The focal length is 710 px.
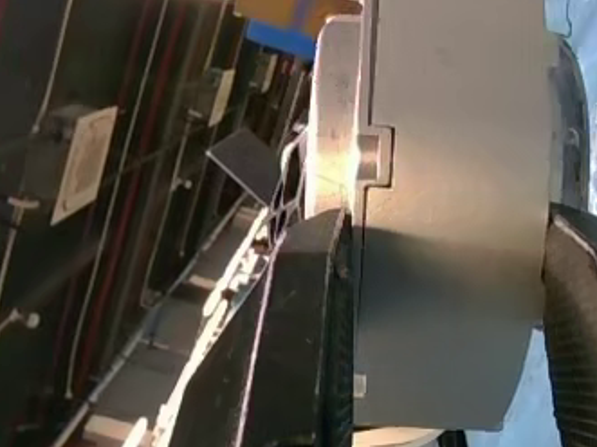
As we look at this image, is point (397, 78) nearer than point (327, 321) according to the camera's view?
No

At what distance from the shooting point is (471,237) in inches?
3.63

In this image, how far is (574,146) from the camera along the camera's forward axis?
0.103 m

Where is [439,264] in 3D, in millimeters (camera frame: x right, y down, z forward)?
(19, 5, 94)

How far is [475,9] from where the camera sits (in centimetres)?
9.8

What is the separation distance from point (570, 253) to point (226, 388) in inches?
1.69

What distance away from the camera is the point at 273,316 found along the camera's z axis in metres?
0.074

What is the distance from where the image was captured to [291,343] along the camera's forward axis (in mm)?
71

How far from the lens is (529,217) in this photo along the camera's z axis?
0.091m

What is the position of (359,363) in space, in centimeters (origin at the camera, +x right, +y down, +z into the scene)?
(0.9, 2.0, 10.3)

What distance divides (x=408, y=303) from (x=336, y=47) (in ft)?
0.148

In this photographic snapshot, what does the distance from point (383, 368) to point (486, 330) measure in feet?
0.053

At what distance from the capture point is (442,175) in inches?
3.61

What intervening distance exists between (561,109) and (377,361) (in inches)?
1.84

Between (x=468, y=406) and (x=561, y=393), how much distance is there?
24 millimetres

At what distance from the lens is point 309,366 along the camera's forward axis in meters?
0.068

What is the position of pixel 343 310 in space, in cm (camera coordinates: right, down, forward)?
(0.5, 1.0, 8.0)

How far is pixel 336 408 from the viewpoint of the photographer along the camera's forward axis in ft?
0.224

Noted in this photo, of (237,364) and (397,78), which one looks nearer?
(237,364)

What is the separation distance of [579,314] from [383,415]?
0.042 meters
